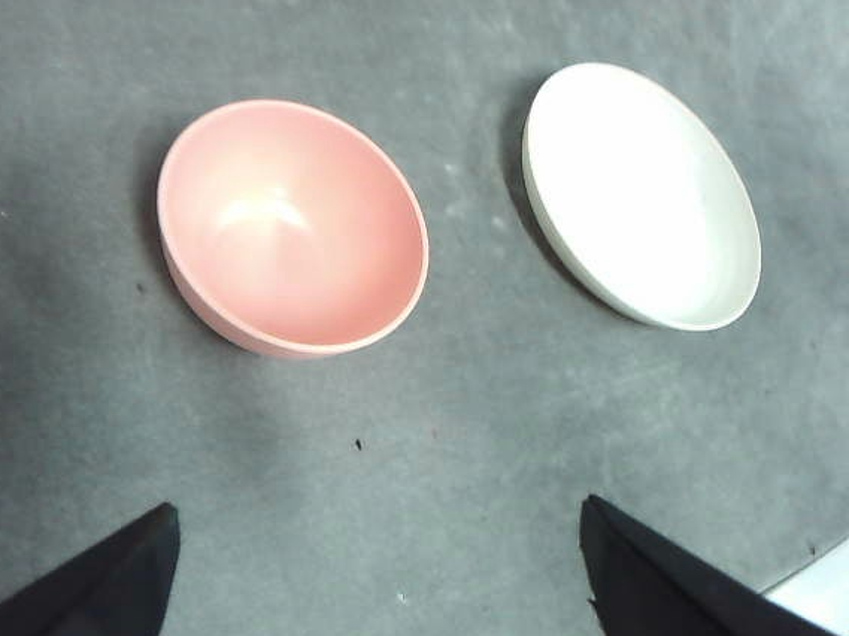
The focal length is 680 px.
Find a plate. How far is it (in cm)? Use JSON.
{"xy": [642, 191], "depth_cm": 49.4}
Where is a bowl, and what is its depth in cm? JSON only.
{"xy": [294, 224], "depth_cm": 34.6}
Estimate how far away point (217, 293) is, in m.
0.314
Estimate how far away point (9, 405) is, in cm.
26.9
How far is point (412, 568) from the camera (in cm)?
31.9
